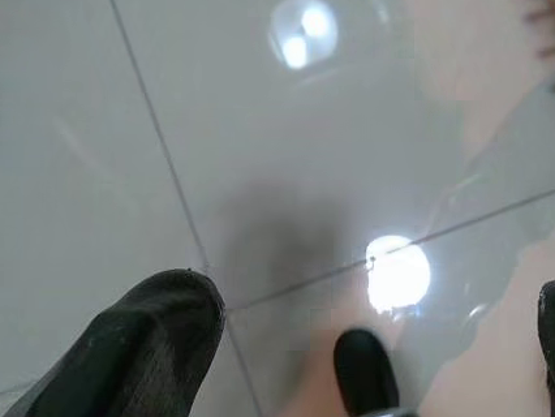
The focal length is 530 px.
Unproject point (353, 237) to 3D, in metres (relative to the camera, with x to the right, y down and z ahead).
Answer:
(0.100, 0.038, 0.666)

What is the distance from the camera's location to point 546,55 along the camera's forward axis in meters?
0.634

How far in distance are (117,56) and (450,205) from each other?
0.478 metres

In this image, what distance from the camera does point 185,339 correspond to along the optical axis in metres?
0.085

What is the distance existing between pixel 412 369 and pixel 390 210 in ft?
0.677

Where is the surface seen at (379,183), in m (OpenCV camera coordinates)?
(0.133, -0.032, 0.664)

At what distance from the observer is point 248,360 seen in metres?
0.679

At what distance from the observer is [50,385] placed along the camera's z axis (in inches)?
2.61

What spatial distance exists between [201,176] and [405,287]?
303 mm

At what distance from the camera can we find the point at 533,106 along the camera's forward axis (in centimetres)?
63.5

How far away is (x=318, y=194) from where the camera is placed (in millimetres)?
677

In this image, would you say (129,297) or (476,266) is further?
(476,266)

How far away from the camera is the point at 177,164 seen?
71.3 cm

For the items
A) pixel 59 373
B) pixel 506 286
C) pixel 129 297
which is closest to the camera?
pixel 59 373

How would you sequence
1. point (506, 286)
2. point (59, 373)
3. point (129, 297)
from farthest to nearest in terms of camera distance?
point (506, 286), point (129, 297), point (59, 373)

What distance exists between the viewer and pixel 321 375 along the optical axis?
26.03 inches

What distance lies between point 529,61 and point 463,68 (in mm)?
83

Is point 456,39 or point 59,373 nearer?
point 59,373

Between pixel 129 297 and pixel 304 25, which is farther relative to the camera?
pixel 304 25

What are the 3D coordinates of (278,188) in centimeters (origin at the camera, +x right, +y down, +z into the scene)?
(0.4, -2.5, 68.7)

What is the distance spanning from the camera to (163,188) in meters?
0.713

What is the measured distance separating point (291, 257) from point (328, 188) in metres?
0.102

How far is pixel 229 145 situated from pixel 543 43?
41.9 cm
